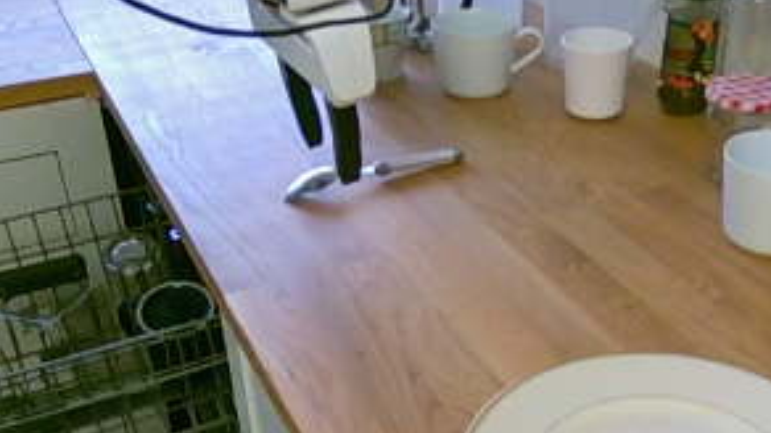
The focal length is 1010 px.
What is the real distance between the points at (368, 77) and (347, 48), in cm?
2.9
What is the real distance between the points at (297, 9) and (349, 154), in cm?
15.4
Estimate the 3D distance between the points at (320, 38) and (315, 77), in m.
0.057
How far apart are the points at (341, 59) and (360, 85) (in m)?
0.027
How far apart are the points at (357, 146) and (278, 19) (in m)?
0.124
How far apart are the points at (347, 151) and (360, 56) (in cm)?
11.0
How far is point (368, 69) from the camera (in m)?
0.797
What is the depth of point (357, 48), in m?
0.785
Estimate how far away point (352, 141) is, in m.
0.873
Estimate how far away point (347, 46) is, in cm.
78.0
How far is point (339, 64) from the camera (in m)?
0.783
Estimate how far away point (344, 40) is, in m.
0.778
